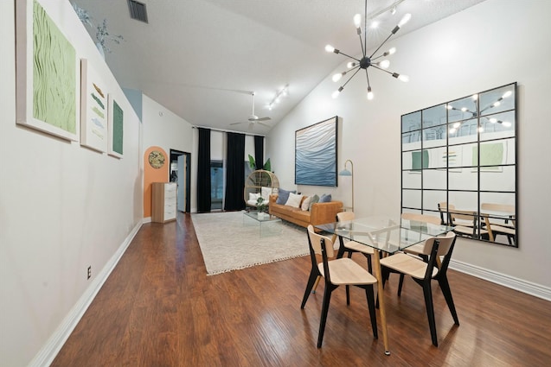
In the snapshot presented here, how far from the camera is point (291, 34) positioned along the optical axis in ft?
11.6

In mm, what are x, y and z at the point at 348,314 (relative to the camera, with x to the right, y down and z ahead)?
(655, 1185, 1809)

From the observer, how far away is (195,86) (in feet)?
15.9

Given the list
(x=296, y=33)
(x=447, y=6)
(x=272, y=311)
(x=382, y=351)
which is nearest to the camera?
(x=382, y=351)

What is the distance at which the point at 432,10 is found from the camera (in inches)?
108

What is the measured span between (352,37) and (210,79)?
305 centimetres

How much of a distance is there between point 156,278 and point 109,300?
1.57ft

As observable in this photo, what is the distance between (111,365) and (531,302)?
11.9 feet

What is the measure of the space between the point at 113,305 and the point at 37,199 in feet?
4.03

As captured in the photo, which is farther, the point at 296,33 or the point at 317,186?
the point at 317,186

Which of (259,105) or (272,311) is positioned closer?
(272,311)

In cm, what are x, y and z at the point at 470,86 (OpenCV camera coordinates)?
(251, -125, 259)

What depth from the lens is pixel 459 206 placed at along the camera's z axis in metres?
2.69

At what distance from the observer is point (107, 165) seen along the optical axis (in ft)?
8.08

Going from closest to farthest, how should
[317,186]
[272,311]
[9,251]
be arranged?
[9,251] → [272,311] → [317,186]

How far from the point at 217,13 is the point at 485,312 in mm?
4845

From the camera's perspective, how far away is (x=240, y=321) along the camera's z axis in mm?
1687

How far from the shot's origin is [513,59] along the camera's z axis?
2264 millimetres

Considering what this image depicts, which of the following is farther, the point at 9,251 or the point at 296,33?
the point at 296,33

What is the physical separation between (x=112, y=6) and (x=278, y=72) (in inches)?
114

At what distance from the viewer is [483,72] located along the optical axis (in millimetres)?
2475

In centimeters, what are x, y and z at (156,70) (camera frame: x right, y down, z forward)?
(-247, -234, 416)

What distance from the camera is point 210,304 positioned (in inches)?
75.2
